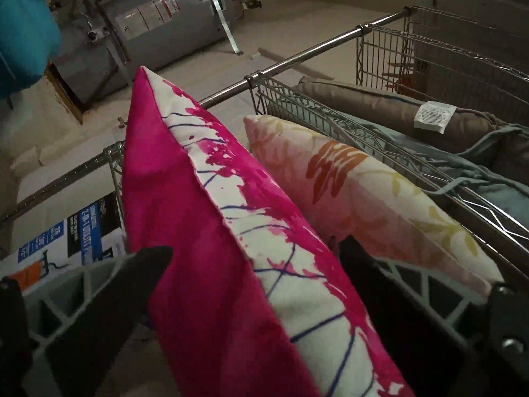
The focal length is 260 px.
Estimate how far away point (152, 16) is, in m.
1.764
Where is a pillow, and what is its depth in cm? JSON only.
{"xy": [279, 362], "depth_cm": 11.7}
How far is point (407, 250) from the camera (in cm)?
18.2
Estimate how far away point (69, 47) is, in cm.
154.8
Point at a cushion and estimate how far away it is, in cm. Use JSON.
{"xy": [23, 49], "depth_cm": 30.8}
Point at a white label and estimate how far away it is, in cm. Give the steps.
Pixel: (433, 116)
Endpoints: (416, 112), (449, 119)
Size in pixels = √((449 − 416)² + (119 − 112)²) = 34 px
Real size ≈ 5.3 cm
Distance = focal length × real size ÷ size in pixels = 260 × 5.3 ÷ 34 = 40.5 cm
